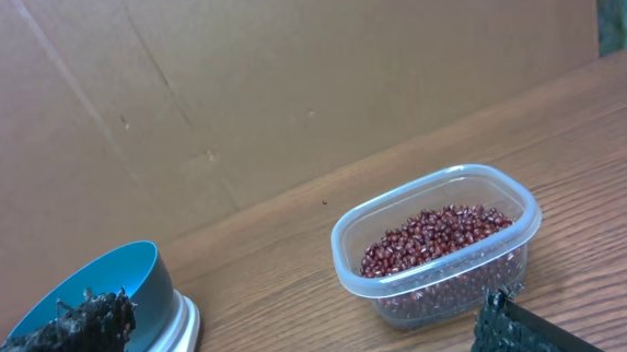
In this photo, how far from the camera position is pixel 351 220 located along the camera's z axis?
34.0 cm

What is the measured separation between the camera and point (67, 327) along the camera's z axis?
0.07 m

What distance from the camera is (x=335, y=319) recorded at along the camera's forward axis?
1.099 ft

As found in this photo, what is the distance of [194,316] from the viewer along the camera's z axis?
1.273ft

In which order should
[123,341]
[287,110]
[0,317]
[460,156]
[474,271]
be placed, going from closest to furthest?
1. [123,341]
2. [474,271]
3. [460,156]
4. [287,110]
5. [0,317]

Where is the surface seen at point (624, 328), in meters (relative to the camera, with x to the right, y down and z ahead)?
(0.201, 0.099, 0.230)

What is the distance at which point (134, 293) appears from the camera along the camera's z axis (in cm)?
32.1

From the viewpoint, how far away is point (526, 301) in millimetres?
273

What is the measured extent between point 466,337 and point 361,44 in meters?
0.44

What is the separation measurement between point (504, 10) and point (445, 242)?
44.3 centimetres

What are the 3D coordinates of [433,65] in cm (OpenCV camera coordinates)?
(19.4, -17.9, 57.8)

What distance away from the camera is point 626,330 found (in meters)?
0.23

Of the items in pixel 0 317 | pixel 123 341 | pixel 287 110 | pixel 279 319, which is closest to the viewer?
pixel 123 341

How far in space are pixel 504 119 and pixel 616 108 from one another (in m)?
0.13

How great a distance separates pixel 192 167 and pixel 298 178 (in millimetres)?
188

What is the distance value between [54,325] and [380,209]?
0.983ft

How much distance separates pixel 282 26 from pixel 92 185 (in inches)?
17.00

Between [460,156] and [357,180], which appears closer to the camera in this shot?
[460,156]

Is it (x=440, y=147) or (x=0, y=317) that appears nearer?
(x=440, y=147)

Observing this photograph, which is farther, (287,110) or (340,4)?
(287,110)

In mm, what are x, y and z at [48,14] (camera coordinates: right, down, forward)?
(-395, -241, 523)

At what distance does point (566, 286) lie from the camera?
270 millimetres

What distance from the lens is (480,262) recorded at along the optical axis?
24.0 centimetres
